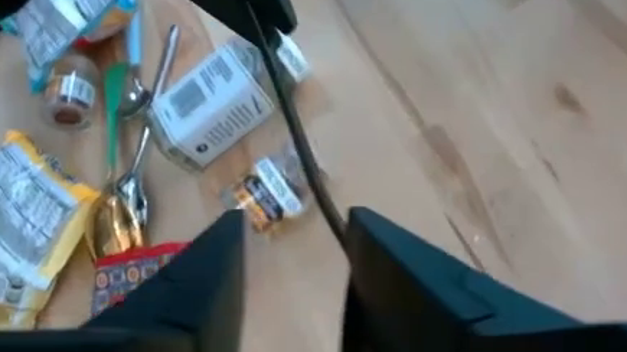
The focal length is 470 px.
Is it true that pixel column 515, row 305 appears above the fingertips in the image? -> No.
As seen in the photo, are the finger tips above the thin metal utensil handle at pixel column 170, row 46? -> No.
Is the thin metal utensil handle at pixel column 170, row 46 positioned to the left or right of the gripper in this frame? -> The answer is left.
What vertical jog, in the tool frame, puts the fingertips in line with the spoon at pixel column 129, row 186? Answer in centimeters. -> Shift 8.0 centimeters down.
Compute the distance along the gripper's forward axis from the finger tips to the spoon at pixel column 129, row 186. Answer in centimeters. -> 20.3 centimeters from the fingertips.
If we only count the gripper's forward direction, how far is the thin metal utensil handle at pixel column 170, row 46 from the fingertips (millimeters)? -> 296 millimeters.
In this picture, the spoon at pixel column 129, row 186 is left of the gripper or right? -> My answer: left.
